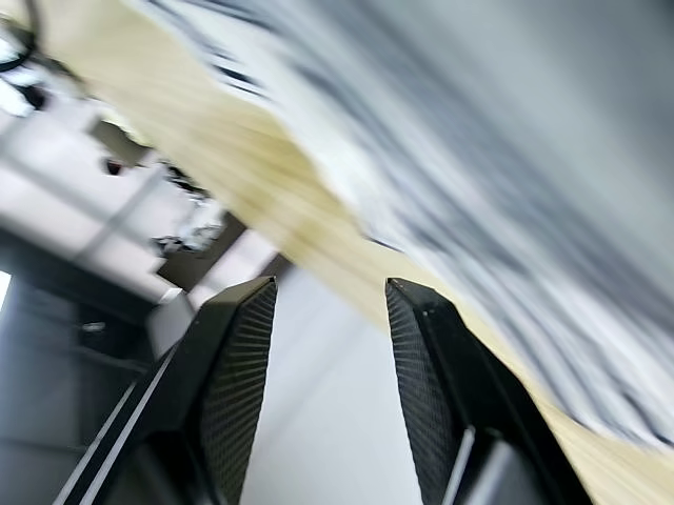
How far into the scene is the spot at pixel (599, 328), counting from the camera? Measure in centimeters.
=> The range from the camera to the spot at pixel (599, 328) is 9.4 centimeters.
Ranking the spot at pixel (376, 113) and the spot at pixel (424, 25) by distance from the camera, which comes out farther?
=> For the spot at pixel (376, 113) versus the spot at pixel (424, 25), the deeper object is the spot at pixel (376, 113).
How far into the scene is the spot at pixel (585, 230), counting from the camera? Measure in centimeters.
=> The camera sees the spot at pixel (585, 230) at a depth of 6.9 centimeters.
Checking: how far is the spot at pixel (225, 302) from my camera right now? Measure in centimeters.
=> The camera sees the spot at pixel (225, 302) at a depth of 7.2 centimeters.
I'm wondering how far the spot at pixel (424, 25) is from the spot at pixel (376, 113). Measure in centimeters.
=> distance from the spot at pixel (376, 113) to the spot at pixel (424, 25) is roughly 3.0 centimeters
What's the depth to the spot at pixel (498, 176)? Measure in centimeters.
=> The photo places the spot at pixel (498, 176) at a depth of 7.4 centimeters.
